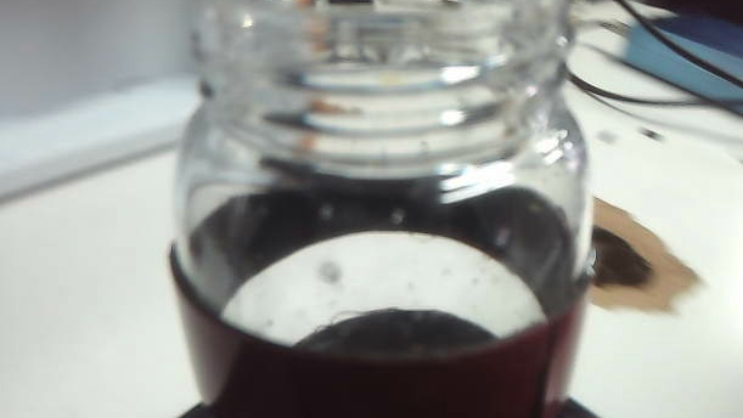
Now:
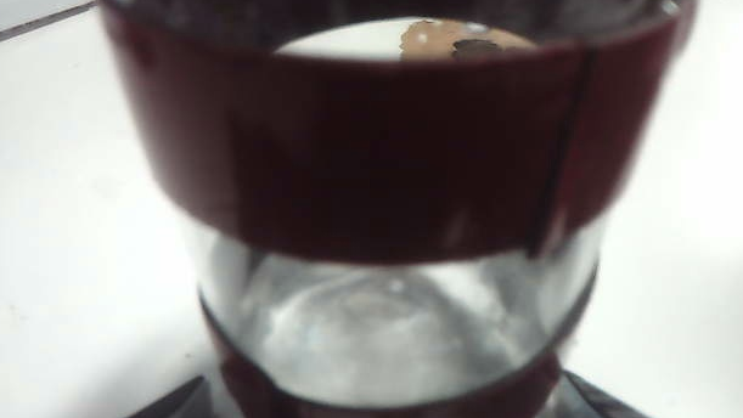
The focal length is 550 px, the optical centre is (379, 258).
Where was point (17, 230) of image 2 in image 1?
[178, 399]
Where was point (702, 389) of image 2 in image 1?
out of view
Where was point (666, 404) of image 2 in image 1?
out of view
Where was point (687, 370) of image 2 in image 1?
out of view
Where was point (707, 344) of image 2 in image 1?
out of view
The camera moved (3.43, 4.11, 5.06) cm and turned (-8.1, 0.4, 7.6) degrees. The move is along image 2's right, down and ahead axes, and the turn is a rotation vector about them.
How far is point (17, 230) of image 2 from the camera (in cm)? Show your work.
Match in image 1: (178, 399)
Lens distortion: small
With the camera's turn undone = (178, 399) rotated by (8.1, -0.4, -7.6) degrees = (194, 344)
Disparity in x = 194 - 17 = 177 px
Pixels from centre = 194 - 379 = -185 px
Depth = (focal length * move right - pixels from centre * move ahead) / disparity = (550 * 3.43 - (-185) * 5.06) / 177 = (1886.5 - (-936.1)) / 177 = 2822.6 / 177 = 15.9 cm
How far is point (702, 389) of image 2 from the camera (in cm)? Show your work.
Match in image 1: out of view, so can't triangulate
Estimated depth: about 12.0 cm
